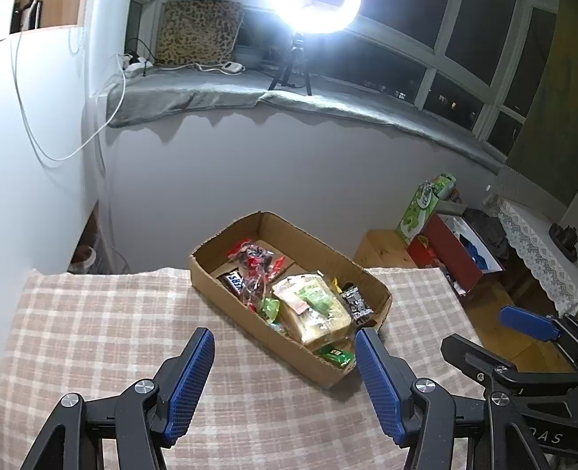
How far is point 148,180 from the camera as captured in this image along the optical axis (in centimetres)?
70.8

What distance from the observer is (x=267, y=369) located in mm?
317

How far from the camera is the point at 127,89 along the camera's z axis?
0.536 m

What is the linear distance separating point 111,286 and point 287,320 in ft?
0.888

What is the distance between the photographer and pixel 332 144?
30.62 inches

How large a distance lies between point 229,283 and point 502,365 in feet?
1.115

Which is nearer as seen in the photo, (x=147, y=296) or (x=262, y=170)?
(x=147, y=296)

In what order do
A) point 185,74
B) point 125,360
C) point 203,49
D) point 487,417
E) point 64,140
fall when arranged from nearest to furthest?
point 487,417
point 125,360
point 64,140
point 185,74
point 203,49

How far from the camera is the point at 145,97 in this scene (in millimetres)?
553

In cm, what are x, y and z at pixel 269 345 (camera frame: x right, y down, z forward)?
(-2.5, 14.2, 33.0)

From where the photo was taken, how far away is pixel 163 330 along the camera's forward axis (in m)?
0.320

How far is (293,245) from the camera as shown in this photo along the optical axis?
1.508ft

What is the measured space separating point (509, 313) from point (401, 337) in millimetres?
250

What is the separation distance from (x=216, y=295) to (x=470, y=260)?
79.0 centimetres

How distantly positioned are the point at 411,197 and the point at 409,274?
22.57 inches

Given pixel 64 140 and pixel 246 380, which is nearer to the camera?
pixel 246 380

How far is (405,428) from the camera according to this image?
0.060 m

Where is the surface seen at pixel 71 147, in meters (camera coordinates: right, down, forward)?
(-0.509, -0.223, 0.469)

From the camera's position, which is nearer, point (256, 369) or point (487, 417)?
point (487, 417)

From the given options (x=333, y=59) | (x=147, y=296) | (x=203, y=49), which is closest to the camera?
(x=147, y=296)

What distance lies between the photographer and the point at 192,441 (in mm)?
222

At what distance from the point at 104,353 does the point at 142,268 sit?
0.708m

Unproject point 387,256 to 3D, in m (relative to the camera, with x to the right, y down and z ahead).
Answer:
(0.366, 0.075, 0.961)
